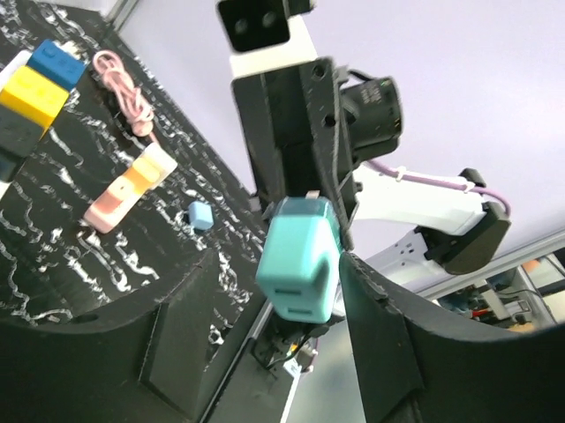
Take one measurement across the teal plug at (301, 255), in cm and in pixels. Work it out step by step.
Physical size ≈ 5.8 cm
Edges: (289, 319), (313, 198)
Size in pixels = √((313 − 289)² + (319 − 198)²) = 123 px
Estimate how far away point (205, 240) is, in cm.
66.8
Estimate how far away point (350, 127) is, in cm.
30.4
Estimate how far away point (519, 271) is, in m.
1.202
